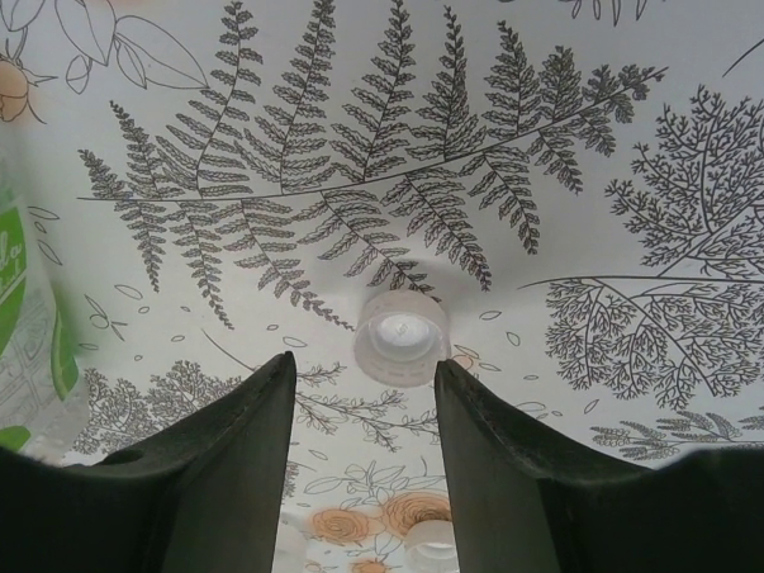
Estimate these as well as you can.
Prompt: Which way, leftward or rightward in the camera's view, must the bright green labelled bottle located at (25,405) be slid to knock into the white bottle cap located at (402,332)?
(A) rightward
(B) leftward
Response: (A)

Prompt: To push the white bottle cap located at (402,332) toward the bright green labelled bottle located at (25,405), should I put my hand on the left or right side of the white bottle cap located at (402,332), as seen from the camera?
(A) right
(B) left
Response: (A)

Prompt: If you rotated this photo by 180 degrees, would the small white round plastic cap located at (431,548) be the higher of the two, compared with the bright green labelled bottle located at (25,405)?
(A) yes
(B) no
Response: (A)

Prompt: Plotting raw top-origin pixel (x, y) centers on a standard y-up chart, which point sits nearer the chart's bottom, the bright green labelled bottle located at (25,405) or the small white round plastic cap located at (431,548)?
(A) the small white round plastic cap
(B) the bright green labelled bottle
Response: (B)

